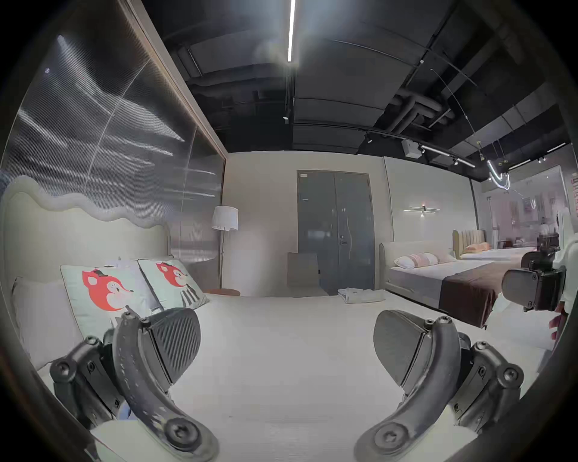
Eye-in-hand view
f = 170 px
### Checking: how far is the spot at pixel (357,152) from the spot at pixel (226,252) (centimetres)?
Approx. 322.1 centimetres.

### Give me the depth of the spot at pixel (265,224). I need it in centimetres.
Approx. 293.2 centimetres.

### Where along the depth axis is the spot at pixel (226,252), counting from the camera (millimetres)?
Approx. 2808 millimetres.

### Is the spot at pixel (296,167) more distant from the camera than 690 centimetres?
No.

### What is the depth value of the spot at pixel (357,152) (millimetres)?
Approx. 3142 millimetres.

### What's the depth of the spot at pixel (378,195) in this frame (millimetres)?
Approx. 3074 millimetres.

